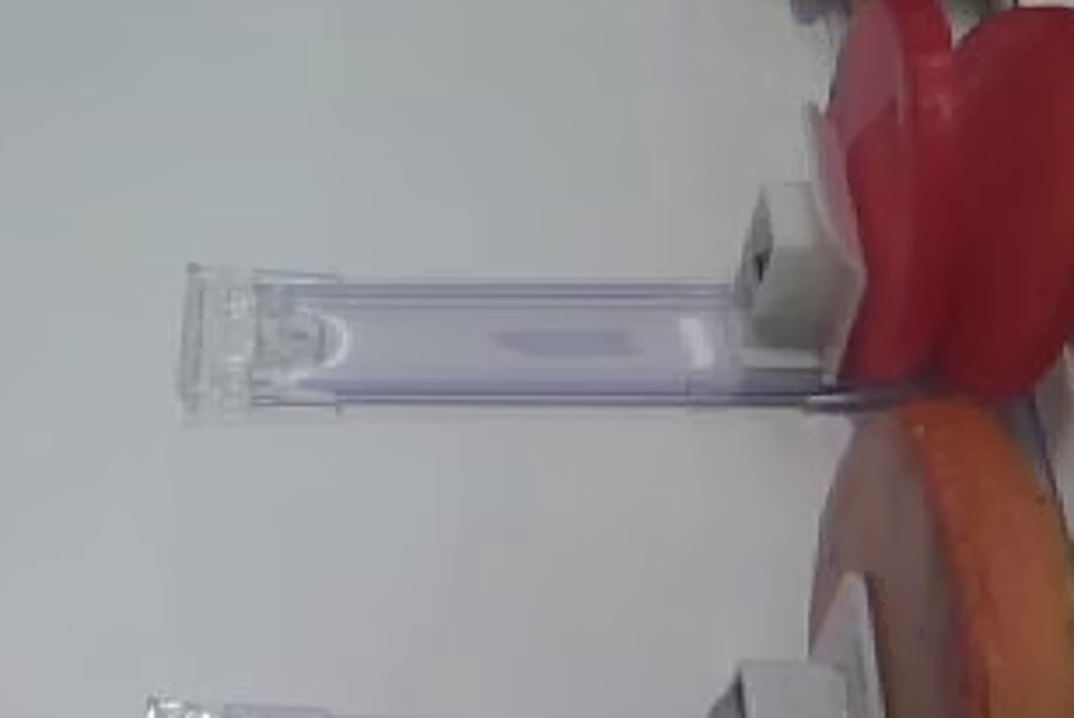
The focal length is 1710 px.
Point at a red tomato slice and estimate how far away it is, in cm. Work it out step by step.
Position in the image: (1044, 92)
Edge pixels: (1022, 389), (1048, 9)
Size in pixels = √((1048 - 1022)² + (389 - 9)²) = 381 px
Actual size ≈ 7.4 cm
Depth = focal length · actual size / size in pixels = 1710 · 7.4 / 381 = 33.2 cm
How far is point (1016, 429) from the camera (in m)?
0.378
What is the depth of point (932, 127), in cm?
32.6
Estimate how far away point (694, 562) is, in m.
0.362
